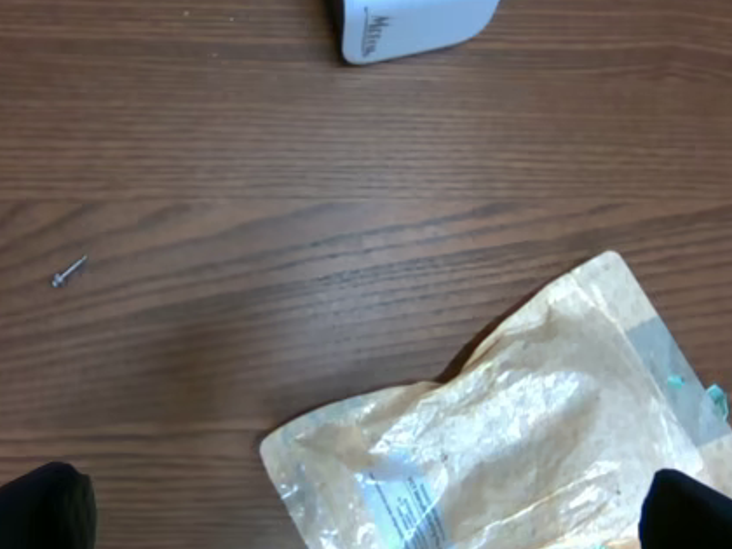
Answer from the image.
alignment offset from the tool axis to the white barcode scanner near 405,18: Right 2.2 cm, up 7.3 cm
distance from fingertips to the pale pouch near 455,483: 21.4 cm
fingertips to the white barcode scanner near 405,18 along approach axis: 25.6 cm
